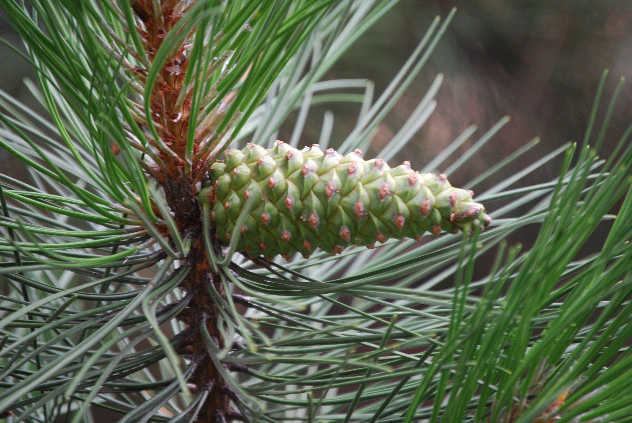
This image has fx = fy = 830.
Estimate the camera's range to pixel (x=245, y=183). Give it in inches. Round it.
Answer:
12 in
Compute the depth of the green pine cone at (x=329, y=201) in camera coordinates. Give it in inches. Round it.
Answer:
11 in
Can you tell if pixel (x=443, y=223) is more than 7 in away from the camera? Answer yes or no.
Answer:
yes
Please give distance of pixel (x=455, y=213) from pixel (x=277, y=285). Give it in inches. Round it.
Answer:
3 in
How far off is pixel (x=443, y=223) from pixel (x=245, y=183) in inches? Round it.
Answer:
3 in
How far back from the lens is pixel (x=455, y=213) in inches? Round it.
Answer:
11 in
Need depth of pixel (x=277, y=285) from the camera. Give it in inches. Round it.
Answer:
12 in
